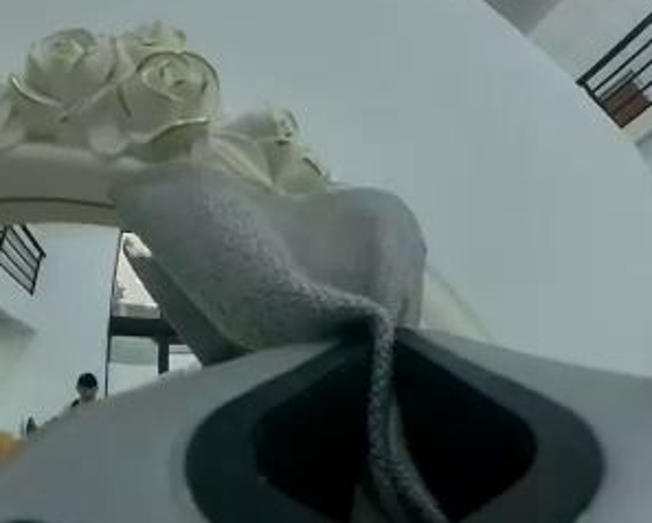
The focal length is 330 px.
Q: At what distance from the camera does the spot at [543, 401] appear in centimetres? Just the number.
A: 6.6
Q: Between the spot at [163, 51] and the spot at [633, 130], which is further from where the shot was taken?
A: spot at [633, 130]
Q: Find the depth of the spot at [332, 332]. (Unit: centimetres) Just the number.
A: 11.2
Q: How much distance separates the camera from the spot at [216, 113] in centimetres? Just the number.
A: 15.0
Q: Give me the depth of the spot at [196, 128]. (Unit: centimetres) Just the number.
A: 14.6
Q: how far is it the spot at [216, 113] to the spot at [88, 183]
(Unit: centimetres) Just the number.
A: 7.1
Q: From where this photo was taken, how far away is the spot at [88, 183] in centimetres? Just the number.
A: 14.2
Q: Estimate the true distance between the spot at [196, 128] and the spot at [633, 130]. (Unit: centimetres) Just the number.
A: 364.6
